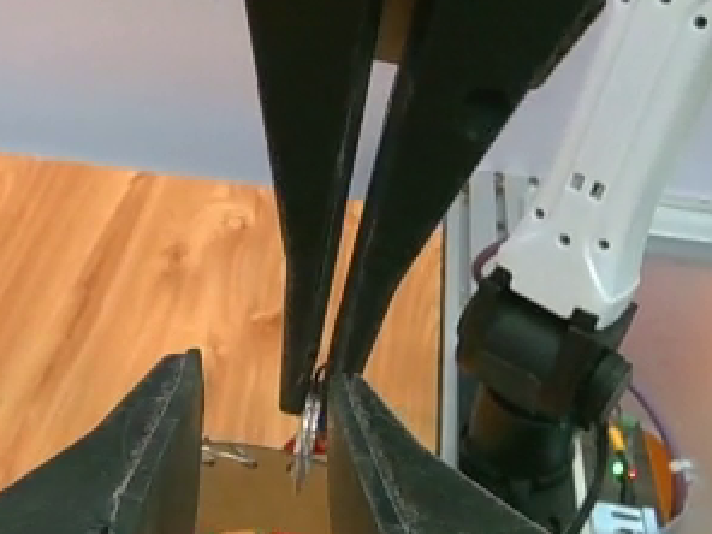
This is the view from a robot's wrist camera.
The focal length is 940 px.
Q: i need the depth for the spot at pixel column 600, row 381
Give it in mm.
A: 498 mm, roughly.
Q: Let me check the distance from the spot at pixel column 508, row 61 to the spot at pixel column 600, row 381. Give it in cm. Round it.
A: That's roughly 39 cm.
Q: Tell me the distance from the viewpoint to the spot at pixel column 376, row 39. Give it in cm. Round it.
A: Somewhere near 15 cm.
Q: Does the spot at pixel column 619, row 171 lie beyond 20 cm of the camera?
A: Yep.
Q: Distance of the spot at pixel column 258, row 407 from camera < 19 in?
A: Nope.
